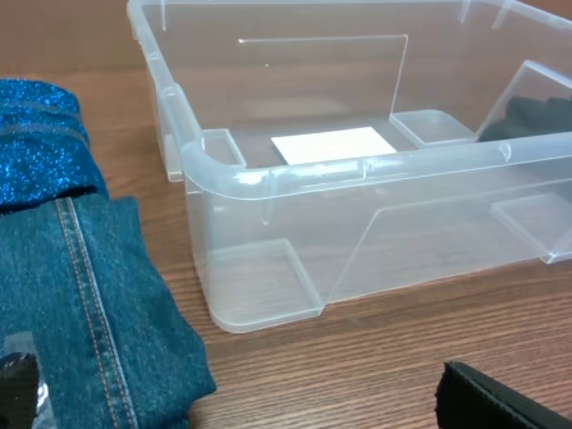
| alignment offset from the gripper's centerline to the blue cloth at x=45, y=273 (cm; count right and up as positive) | -9.6, -3.9 |
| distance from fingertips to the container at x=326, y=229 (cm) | 13.5 |
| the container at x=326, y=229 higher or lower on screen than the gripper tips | higher |
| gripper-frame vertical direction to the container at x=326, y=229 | down |
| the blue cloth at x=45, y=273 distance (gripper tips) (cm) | 15.0 |
